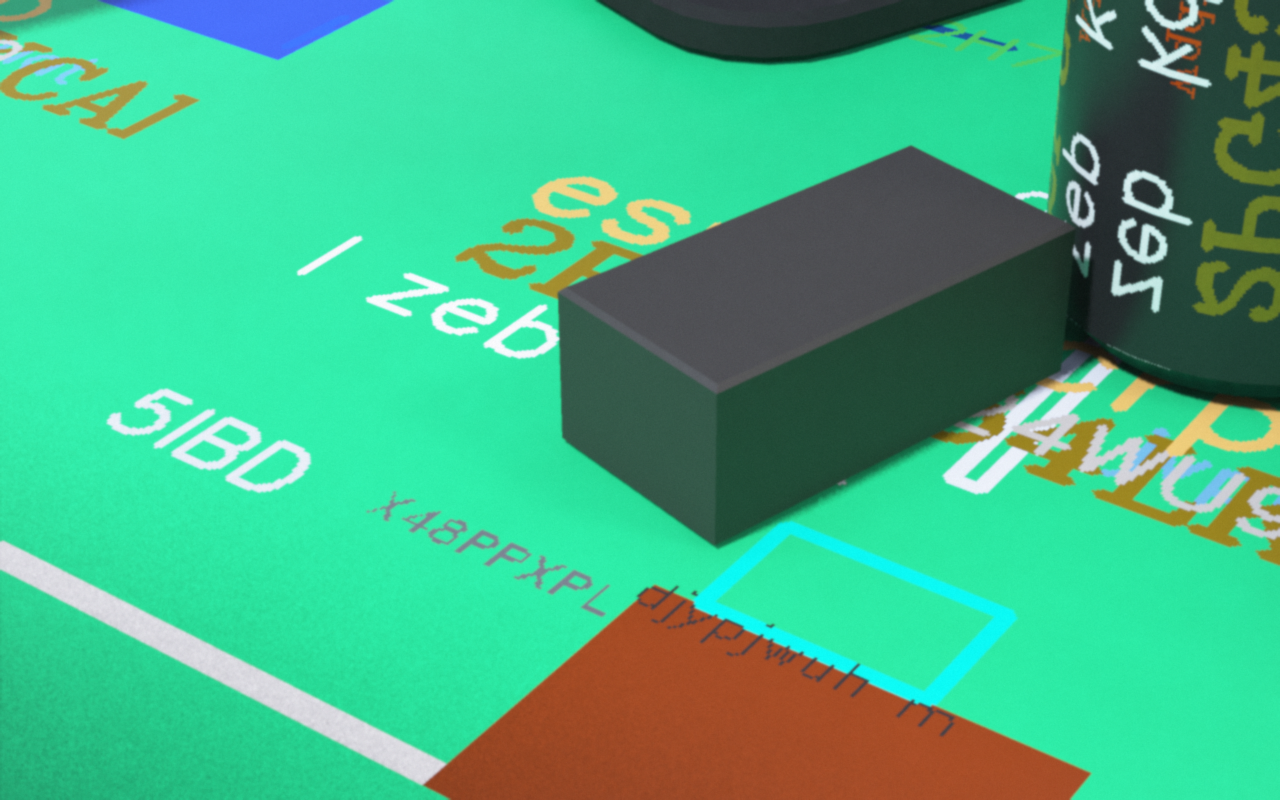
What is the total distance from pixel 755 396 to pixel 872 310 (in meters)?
0.022

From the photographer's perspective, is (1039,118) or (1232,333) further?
(1039,118)

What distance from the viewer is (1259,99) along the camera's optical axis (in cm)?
31.6

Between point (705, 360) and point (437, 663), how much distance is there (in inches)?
2.04

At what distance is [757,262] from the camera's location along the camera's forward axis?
0.330 meters

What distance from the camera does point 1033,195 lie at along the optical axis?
0.399 meters

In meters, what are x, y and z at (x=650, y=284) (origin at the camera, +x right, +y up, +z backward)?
(0.001, 0.016, -0.325)

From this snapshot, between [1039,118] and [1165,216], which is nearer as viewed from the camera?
[1165,216]

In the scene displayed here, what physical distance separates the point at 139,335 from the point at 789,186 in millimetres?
112

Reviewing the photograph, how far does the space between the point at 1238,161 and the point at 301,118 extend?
0.577 feet

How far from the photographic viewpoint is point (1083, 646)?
300 mm

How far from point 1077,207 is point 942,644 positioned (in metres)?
0.078

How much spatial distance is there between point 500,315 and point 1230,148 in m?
0.113

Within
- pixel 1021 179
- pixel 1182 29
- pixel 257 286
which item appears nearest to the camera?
pixel 1182 29

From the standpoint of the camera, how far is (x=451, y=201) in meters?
0.399

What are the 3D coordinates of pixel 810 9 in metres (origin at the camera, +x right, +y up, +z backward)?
(0.031, 0.072, -0.439)

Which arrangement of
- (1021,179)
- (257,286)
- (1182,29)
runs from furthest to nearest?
(1021,179) → (257,286) → (1182,29)

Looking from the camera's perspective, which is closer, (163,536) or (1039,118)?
(163,536)

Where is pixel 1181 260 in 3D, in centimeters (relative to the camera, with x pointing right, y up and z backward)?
(7.5, 1.9, -33.3)

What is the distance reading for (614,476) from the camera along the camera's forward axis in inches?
13.06

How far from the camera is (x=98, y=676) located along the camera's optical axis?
0.972 ft

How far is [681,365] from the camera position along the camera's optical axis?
0.308 meters

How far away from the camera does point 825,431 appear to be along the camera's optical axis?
322mm
